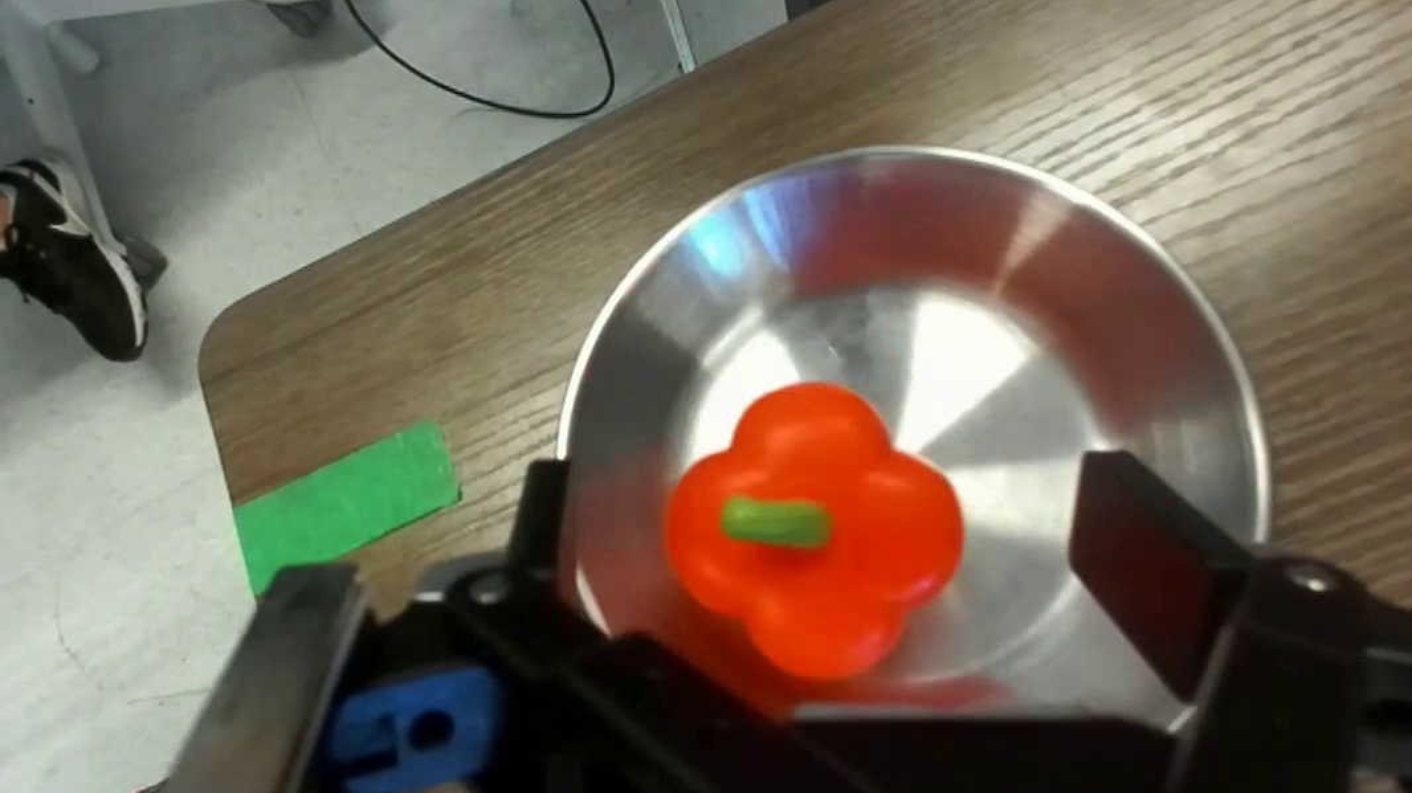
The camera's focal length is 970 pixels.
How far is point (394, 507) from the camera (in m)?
0.24
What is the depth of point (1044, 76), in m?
0.23
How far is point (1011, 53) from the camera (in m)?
0.23
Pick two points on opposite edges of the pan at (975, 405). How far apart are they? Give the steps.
True size ≈ 13.6 cm
Edge pixels: (561, 424), (1264, 440)
Apparent size = √((1264 - 561)² + (440 - 424)²) = 703 px
